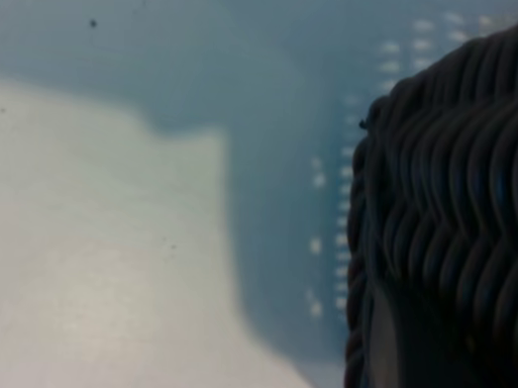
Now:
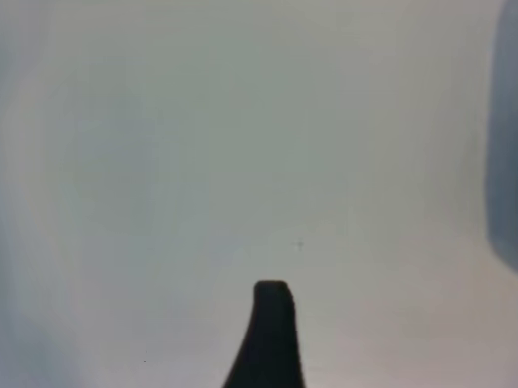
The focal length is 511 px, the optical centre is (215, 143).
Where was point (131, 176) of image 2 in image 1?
out of view
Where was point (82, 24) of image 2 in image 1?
out of view
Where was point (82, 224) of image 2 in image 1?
out of view
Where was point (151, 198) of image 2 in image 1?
out of view
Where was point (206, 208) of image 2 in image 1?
out of view
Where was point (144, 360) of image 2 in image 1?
out of view
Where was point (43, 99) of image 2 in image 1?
out of view
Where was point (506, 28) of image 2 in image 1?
out of view
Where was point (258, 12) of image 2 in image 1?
out of view
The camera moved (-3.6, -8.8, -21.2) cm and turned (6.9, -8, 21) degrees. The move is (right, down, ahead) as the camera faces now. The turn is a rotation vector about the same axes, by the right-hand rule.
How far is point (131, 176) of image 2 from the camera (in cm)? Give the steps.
Match in image 1: out of view, so can't triangulate
Estimated depth: about 35.1 cm
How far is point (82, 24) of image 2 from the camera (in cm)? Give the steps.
Match in image 1: out of view, so can't triangulate
Estimated depth: about 34.9 cm
